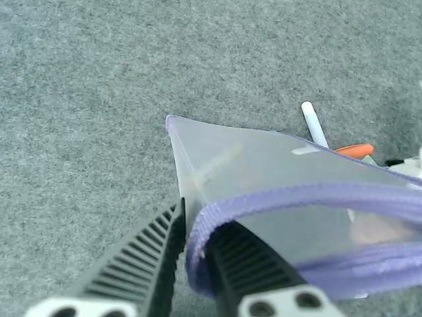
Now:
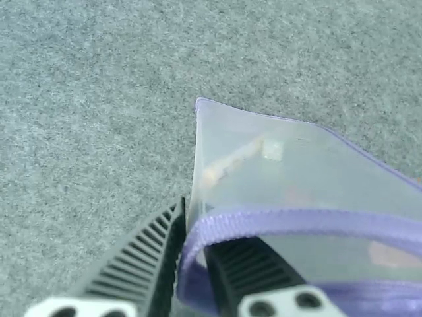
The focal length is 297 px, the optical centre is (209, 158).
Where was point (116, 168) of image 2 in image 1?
[70, 193]
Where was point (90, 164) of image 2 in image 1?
[44, 195]
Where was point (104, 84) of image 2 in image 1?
[44, 114]
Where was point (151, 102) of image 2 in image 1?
[95, 123]
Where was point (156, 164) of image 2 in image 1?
[110, 182]
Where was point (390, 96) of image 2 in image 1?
[322, 74]
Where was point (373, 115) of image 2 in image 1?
[310, 95]
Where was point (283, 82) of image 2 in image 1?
[220, 80]
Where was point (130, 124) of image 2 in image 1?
[78, 148]
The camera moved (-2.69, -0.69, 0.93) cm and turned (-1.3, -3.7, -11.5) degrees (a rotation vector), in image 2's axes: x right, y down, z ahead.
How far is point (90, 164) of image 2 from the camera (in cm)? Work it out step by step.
Same point in image 1: (44, 195)
Lens distortion: small
With the camera's turn undone = (44, 195) rotated by (1.3, 3.7, 11.5) degrees = (65, 157)
Parallax in x = 65 − 90 = -25 px
Pixels from centre = 65 − 209 = -144 px
Depth = (focal length × move right − pixels from centre × move ahead) ÷ parallax = (297 × (-2.69) − (-144) × 0.93) ÷ (-25) = (-798.93 − (-133.92)) ÷ (-25) = -665.01 ÷ (-25) = 26.6 cm
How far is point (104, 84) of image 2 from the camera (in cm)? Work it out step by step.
Same point in image 1: (44, 114)
Lens distortion: small
With the camera's turn undone = (44, 114) rotated by (1.3, 3.7, 11.5) degrees = (80, 79)
Parallax in x = 80 − 104 = -24 px
Pixels from centre = 80 − 209 = -129 px
Depth = (focal length × move right − pixels from centre × move ahead) ÷ parallax = (297 × (-2.69) − (-129) × 0.93) ÷ (-24) = (-798.93 − (-119.97)) ÷ (-24) = -678.96 ÷ (-24) = 28.3 cm
